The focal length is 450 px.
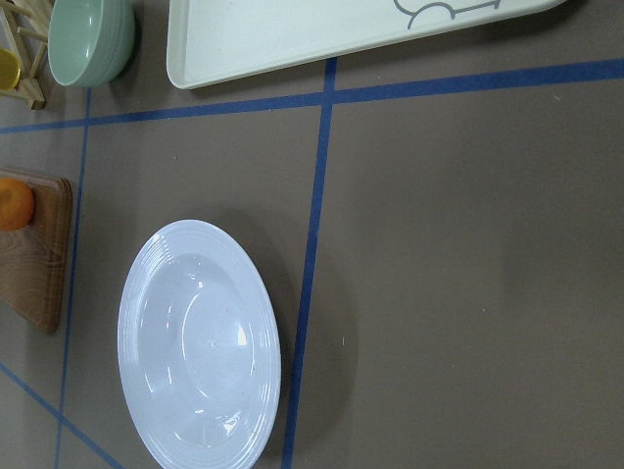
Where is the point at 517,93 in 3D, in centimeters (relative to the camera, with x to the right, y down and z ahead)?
(11.7, -8.0, 25.7)

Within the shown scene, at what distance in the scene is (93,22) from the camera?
1.793 ft

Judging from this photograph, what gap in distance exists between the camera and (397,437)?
0.974 feet

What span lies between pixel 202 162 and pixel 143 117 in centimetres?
12.4

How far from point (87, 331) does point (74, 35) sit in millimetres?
365

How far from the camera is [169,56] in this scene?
0.45 meters

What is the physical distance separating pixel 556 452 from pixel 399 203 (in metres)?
0.17

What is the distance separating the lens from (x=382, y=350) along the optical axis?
0.31 meters

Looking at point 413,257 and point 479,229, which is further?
point 413,257

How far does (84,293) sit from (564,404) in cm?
54.6

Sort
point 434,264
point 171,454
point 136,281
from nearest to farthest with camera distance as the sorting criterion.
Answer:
point 434,264 → point 171,454 → point 136,281

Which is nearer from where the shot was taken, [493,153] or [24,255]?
[493,153]

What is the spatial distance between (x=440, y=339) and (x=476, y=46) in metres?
0.18

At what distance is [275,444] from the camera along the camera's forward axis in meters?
0.36

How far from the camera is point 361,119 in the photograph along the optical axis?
0.32 meters

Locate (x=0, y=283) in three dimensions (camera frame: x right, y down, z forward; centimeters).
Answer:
(-50.9, 7.9, 73.6)

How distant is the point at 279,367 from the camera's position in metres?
0.32

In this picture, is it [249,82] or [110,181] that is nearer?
[249,82]

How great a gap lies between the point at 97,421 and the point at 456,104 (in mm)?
538

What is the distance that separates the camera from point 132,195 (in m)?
0.51

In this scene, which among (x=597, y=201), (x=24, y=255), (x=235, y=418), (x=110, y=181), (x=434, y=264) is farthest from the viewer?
(x=24, y=255)

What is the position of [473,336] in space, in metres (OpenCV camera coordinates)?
(0.096, 0.060, 0.268)

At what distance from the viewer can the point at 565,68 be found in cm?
24.2
